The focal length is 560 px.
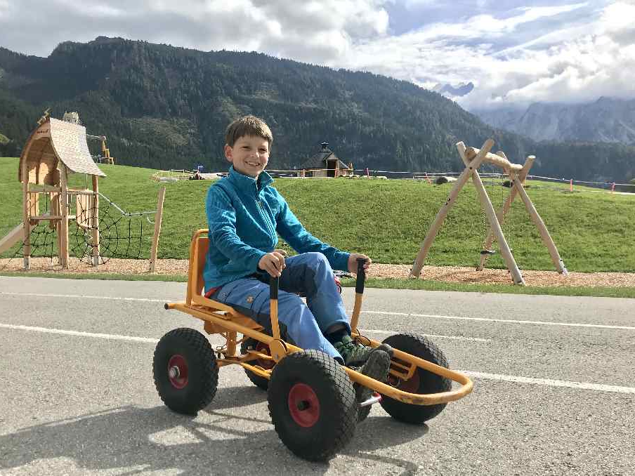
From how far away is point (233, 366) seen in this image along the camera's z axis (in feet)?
16.0

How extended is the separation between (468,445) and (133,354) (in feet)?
10.7

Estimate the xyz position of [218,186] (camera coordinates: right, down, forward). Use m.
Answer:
(-0.64, -0.34, 3.68)

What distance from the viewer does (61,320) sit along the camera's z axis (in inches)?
273

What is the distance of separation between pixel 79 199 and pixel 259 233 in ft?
44.8

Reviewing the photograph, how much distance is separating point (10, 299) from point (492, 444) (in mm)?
8224

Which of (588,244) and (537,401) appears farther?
(588,244)

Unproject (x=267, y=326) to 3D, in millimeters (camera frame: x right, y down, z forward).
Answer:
(-287, 516, 3282)

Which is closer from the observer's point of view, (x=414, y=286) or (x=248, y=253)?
(x=248, y=253)

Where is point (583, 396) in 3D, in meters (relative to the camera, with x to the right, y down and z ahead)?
(1.83, 1.09, 3.85)

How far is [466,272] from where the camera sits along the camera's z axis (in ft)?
47.0

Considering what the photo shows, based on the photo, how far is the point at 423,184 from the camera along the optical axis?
90.5ft

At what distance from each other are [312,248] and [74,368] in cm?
231

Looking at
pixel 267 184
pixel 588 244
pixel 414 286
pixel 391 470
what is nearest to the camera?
pixel 391 470

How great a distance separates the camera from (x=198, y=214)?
24110 millimetres

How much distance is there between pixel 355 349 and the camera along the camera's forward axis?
3122mm

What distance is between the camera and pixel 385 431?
10.8 feet

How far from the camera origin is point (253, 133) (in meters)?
3.73

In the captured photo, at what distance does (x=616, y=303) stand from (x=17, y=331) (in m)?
8.03

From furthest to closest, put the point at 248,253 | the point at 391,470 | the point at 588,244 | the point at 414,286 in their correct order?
the point at 588,244
the point at 414,286
the point at 248,253
the point at 391,470

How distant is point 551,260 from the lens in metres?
15.8

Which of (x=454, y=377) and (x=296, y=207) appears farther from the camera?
(x=296, y=207)

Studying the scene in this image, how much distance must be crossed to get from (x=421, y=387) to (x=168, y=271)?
1278cm
